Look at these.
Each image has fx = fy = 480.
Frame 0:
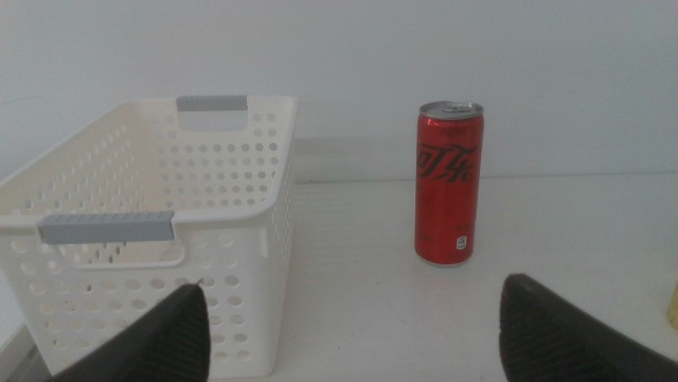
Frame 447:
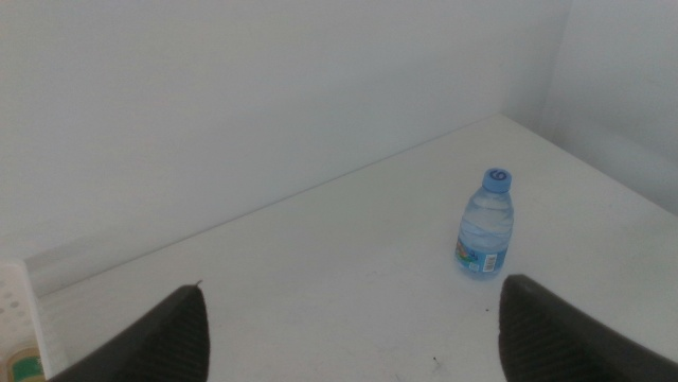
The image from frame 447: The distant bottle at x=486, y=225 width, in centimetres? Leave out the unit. 6.1
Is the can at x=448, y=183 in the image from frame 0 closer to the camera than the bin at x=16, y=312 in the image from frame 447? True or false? true
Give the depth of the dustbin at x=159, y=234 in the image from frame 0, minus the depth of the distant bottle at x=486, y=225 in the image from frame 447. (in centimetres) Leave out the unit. -31.0
